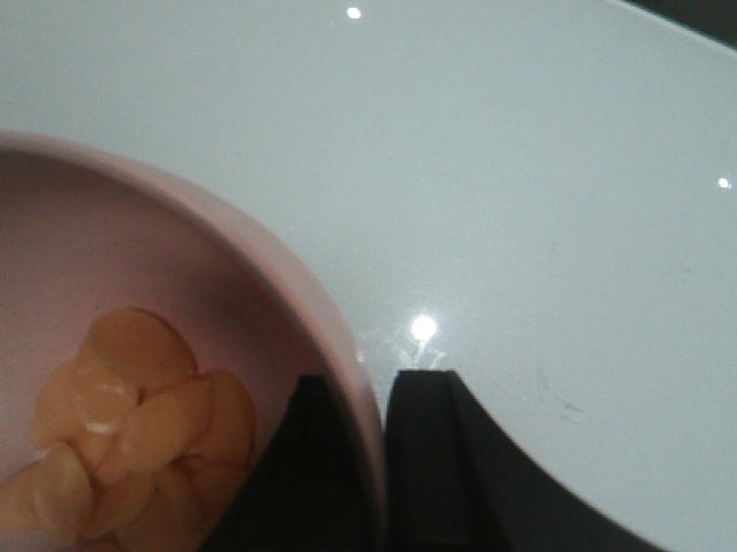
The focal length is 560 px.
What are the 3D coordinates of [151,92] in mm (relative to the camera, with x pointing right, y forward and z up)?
(-172, 441, 133)

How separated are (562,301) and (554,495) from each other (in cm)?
29.0

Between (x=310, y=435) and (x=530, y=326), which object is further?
(x=530, y=326)

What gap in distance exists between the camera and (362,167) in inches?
16.03

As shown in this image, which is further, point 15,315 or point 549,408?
point 549,408

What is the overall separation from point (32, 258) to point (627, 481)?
287 mm

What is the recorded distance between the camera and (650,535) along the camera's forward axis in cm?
27.8

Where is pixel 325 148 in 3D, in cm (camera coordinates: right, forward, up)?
(-3.5, 41.6, 8.5)

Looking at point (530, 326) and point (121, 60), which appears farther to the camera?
point (121, 60)

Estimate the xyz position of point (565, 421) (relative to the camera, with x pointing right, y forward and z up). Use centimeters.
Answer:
(10.5, 30.9, -8.6)

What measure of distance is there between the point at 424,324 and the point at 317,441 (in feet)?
0.820

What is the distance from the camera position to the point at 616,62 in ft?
1.602

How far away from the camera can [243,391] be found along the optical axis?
15.0 centimetres

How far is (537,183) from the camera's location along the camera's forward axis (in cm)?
40.6

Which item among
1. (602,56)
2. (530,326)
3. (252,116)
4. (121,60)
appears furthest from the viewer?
(602,56)

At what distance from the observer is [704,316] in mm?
350

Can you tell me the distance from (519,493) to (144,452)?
0.106 m

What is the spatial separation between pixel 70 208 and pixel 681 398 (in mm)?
320

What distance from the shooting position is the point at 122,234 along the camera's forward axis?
0.439 feet

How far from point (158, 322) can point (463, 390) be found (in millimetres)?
85

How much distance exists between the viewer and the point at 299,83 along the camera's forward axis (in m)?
0.455

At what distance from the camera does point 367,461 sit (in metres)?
0.085

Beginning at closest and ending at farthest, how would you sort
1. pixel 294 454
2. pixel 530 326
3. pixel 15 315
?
pixel 294 454 < pixel 15 315 < pixel 530 326
